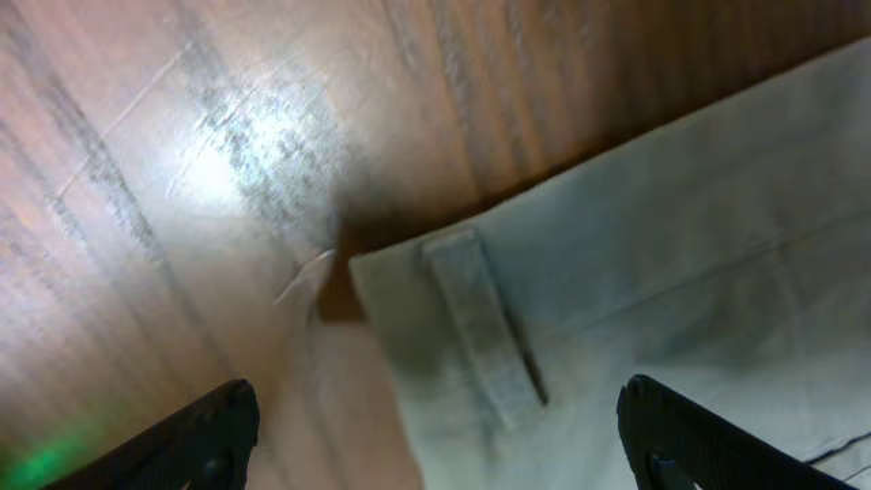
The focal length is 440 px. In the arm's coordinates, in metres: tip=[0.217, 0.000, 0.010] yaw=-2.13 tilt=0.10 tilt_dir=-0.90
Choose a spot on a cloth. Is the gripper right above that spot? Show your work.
Cloth: at (672, 267)
Spot straight below the gripper: (432, 345)
Offset right in the picture ≈ 0.059 m
Offset up in the picture ≈ 0.022 m
Picture right, in the arm's axes = (cos(yaw), sin(yaw)) = (cos(-2.13), sin(-2.13)) = (-0.531, -0.848)
Picture up, in the arm's axes = (-sin(yaw), cos(yaw)) = (0.848, -0.531)
Move = offset right * picture right + offset up * picture up = 0.059 * (-0.531, -0.848) + 0.022 * (0.848, -0.531) = (-0.013, -0.062) m
Goal = tip + move = (0.217, 0.000) + (-0.013, -0.062) = (0.204, -0.062) m
Distance to move = sqrt((-0.013)^2 + (-0.062)^2) = 0.063 m
Lined up (within 0.02 m)? 0.063 >= 0.02, so no
